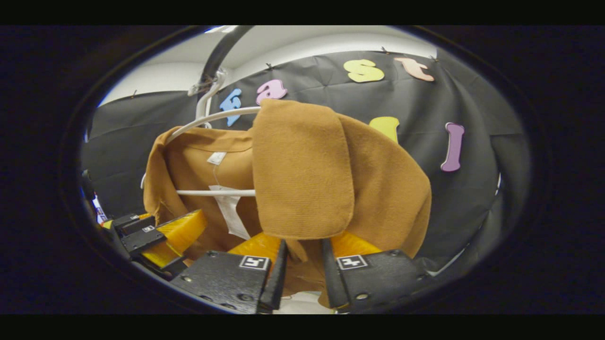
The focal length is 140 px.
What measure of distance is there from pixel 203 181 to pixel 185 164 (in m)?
0.04

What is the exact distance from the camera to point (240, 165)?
0.13 metres

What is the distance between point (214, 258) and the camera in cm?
6.2

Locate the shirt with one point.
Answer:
(302, 170)

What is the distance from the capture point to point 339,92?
514 mm

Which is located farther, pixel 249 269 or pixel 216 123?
pixel 216 123

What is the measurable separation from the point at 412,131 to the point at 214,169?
658mm

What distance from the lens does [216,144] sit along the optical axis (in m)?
0.14

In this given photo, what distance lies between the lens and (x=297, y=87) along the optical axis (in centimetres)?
58.4

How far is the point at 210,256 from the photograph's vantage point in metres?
0.06

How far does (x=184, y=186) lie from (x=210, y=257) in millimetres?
139

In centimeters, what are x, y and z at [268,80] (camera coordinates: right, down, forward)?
(-21.1, -71.1, 62.9)

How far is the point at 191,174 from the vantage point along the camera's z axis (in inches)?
5.57

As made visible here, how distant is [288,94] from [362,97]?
0.39 meters

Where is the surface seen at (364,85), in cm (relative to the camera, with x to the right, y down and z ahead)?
(28.0, -49.6, 44.7)

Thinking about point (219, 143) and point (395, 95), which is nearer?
point (219, 143)

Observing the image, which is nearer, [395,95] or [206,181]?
[206,181]

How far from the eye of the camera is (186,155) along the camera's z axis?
0.13 meters
